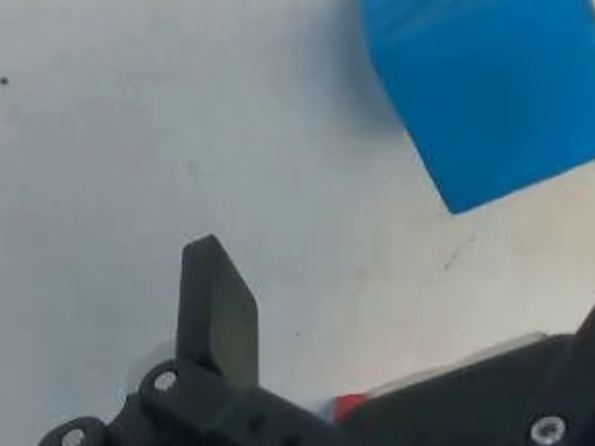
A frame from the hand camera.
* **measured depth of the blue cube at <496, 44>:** 283 millimetres
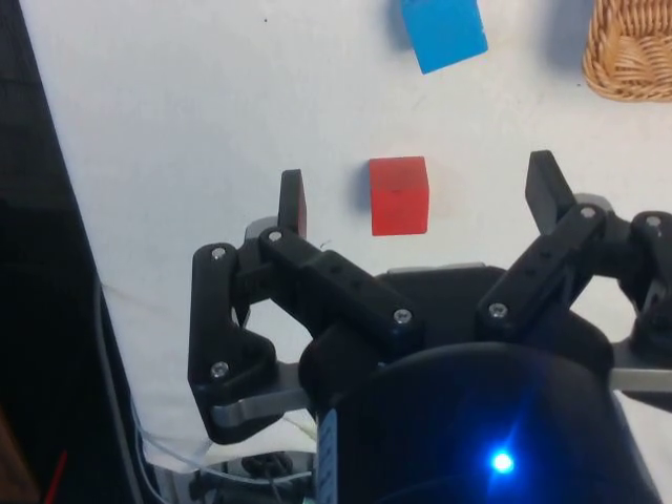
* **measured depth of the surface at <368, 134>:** 554 millimetres
